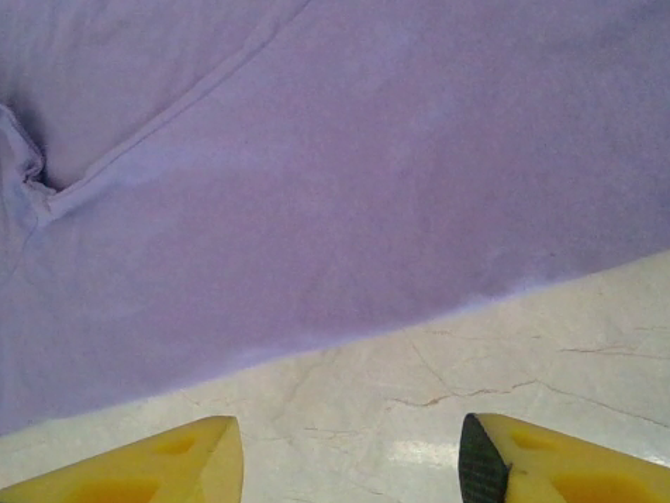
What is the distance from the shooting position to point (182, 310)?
31.1 cm

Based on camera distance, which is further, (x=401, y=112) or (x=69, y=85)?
(x=69, y=85)

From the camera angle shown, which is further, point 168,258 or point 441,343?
point 168,258

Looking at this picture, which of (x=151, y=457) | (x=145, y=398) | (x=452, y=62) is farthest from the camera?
(x=145, y=398)

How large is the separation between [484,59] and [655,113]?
60 mm

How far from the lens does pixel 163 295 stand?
1.039 feet

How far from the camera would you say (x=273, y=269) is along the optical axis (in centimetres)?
26.9

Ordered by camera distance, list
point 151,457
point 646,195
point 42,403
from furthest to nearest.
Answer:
point 42,403 > point 646,195 > point 151,457

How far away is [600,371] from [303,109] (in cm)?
15.8

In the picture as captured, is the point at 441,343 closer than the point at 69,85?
Yes

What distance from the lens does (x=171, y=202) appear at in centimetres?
30.0

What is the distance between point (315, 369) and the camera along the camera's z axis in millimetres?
267

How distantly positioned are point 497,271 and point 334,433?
0.117m

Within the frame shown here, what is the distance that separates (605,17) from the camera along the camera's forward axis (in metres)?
0.174

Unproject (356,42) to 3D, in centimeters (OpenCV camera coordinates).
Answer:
(0.9, -8.5, 22.3)

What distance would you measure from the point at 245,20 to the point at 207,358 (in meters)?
0.177

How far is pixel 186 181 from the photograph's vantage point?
29.0cm

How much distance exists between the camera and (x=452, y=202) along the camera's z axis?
214mm

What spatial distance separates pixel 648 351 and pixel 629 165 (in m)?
0.063

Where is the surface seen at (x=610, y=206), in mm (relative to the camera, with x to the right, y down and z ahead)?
(93, -15, 184)

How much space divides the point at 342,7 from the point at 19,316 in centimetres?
33.9

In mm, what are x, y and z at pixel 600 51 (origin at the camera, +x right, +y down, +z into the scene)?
(87, -65, 177)

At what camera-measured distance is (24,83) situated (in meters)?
0.356
